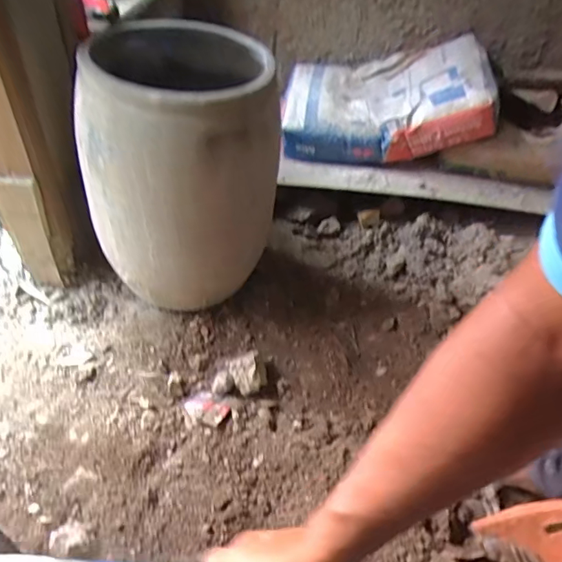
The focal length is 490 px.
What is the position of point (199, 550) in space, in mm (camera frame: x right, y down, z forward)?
(-122, 403, 735)

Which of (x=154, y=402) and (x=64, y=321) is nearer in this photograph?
(x=154, y=402)

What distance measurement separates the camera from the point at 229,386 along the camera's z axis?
0.94m

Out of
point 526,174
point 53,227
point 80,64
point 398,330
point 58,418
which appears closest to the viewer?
point 80,64

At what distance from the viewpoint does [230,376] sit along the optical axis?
0.95 meters

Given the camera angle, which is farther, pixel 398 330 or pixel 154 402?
pixel 398 330

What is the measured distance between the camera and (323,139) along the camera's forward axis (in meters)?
1.29

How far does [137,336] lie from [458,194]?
87.6 cm

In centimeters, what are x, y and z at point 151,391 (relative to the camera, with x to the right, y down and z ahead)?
(-24.9, 21.1, 94.1)

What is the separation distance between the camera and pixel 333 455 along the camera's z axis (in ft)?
2.79

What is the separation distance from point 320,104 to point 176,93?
684mm

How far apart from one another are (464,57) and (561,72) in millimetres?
309

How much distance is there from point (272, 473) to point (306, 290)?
48.7 cm

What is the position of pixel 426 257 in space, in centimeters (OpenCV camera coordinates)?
(36.1, -5.8, 121.4)

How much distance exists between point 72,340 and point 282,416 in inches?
17.90

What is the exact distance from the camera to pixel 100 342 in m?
1.00

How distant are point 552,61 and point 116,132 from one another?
1.20 metres

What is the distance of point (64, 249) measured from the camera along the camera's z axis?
3.428 ft

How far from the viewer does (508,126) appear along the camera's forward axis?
124.5 cm

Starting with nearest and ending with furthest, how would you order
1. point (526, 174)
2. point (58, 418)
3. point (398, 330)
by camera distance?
point (58, 418)
point (398, 330)
point (526, 174)

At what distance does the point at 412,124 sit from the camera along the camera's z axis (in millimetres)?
1240

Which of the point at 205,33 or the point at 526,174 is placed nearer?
the point at 205,33

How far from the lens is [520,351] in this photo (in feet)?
0.91
